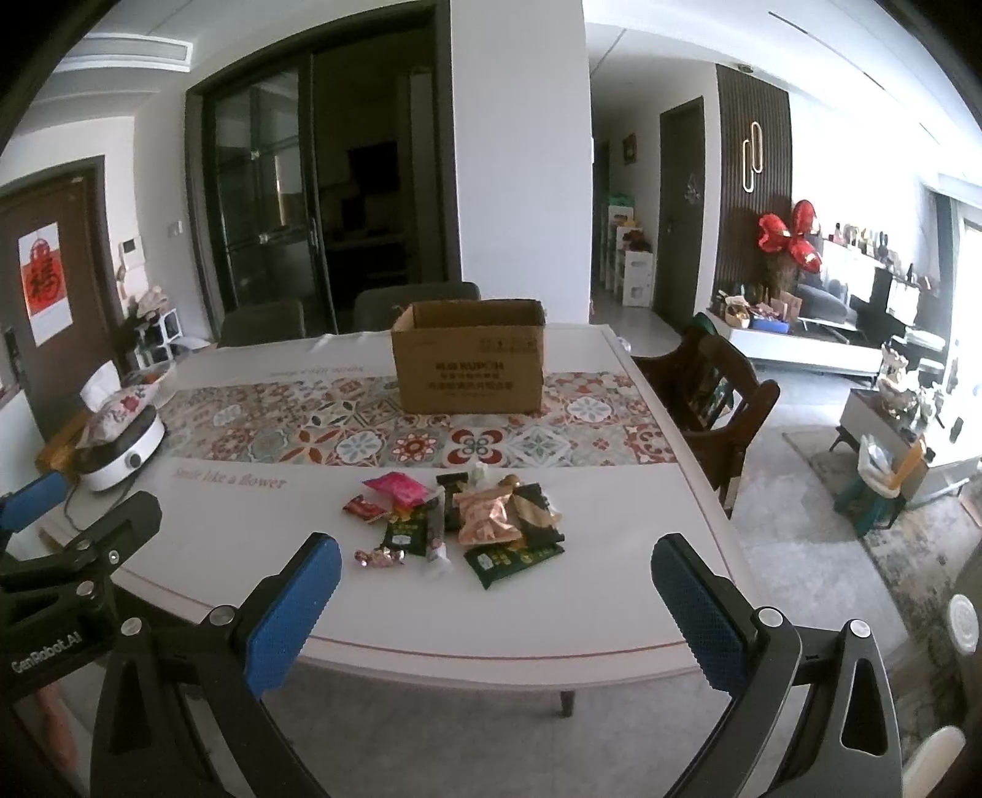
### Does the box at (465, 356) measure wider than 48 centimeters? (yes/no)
no

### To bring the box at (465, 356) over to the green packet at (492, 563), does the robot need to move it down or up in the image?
down

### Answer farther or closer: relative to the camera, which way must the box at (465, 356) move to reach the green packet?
closer

